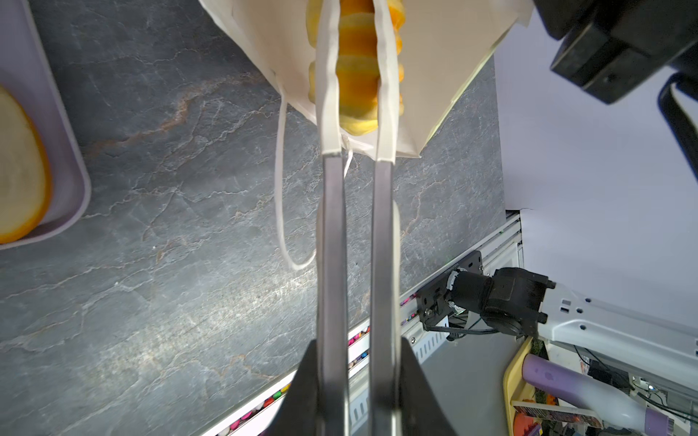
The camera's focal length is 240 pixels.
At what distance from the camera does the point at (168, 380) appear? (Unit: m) around 0.214 m
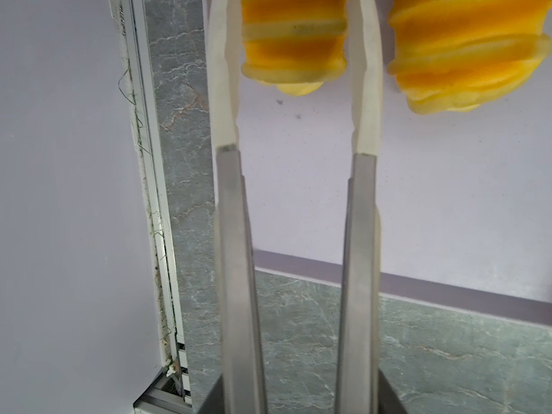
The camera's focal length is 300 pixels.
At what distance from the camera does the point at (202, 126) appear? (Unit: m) around 0.224 m
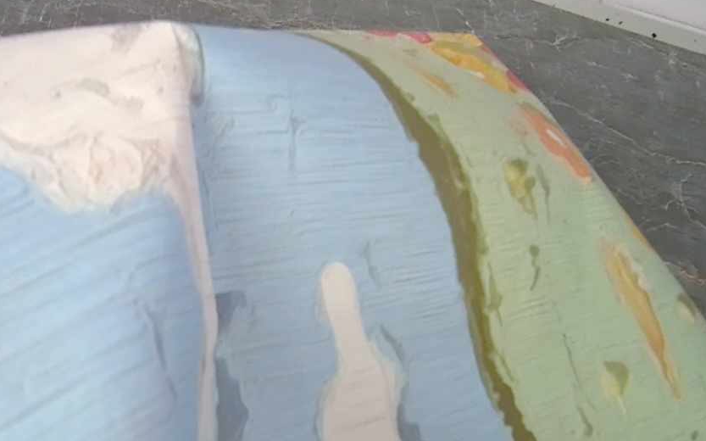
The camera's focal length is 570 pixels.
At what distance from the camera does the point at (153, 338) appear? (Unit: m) around 0.075 m
